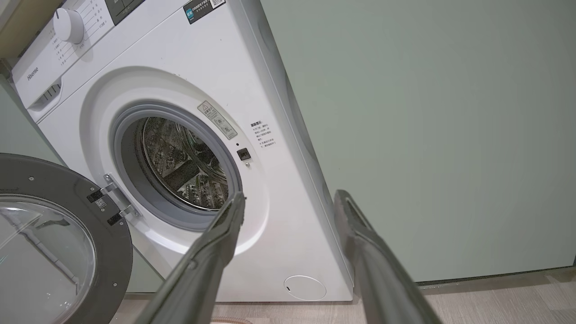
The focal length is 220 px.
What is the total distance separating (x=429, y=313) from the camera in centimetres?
5.4

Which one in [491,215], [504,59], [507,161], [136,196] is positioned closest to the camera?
[504,59]

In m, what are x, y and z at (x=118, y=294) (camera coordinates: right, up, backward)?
(-0.431, -0.336, -0.540)

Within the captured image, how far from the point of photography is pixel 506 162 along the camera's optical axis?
0.337 m

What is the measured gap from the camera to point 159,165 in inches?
25.05

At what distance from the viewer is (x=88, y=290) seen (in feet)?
1.542

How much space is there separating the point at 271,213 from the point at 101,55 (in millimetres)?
441

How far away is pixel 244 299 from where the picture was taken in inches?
26.53

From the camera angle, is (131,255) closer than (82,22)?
No

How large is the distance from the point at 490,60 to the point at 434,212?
0.845 ft

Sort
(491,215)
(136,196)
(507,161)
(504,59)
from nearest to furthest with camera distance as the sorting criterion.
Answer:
(504,59)
(507,161)
(491,215)
(136,196)

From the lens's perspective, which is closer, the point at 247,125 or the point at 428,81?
the point at 428,81

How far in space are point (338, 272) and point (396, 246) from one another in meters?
0.154

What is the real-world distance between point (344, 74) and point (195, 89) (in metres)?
0.254

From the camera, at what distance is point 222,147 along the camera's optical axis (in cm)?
44.1

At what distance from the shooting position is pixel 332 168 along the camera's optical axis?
0.399m

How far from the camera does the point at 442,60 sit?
0.294 m

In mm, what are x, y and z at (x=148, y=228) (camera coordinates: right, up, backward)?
(-400, -191, -621)

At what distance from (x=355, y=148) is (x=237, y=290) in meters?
0.566

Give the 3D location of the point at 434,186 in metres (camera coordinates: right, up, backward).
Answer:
(0.254, -0.043, -0.378)

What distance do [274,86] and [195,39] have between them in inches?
5.53

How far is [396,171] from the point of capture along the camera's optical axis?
378mm

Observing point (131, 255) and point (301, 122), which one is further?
point (131, 255)
